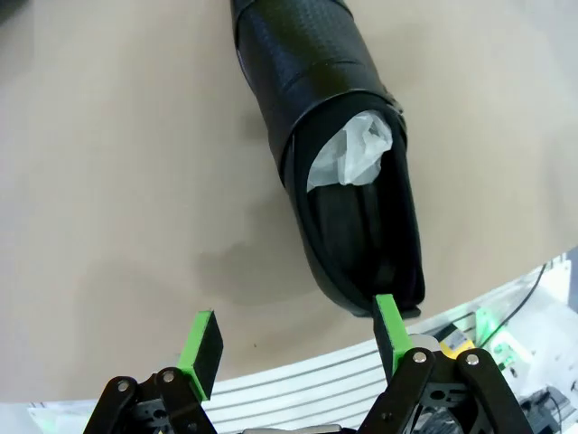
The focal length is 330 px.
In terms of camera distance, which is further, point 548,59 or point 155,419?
point 548,59

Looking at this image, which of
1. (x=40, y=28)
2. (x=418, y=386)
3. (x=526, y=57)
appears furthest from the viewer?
(x=526, y=57)

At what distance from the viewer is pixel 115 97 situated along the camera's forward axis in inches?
8.51

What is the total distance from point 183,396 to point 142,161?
0.191 m

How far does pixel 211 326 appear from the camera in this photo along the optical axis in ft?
0.432

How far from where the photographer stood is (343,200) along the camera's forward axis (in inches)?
7.14

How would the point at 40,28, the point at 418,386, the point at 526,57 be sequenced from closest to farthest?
the point at 418,386, the point at 40,28, the point at 526,57

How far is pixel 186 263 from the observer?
24.9 centimetres

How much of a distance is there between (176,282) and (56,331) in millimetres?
147

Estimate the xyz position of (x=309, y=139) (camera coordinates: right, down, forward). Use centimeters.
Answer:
(0.9, -3.8, 15.0)

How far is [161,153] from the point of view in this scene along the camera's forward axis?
0.230m

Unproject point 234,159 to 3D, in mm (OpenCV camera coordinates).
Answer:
(-42, -46, 237)

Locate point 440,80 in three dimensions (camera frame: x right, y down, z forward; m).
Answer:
(0.126, -0.119, 0.240)

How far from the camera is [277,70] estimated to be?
161 millimetres

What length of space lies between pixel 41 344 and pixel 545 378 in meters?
0.659

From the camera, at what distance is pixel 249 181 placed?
0.241 meters

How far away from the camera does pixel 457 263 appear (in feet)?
0.905

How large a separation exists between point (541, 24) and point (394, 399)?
15.66 inches

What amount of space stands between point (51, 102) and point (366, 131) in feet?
0.813

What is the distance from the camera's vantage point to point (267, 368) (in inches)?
10.87

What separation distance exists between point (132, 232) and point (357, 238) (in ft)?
0.564

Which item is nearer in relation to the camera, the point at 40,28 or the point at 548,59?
the point at 40,28
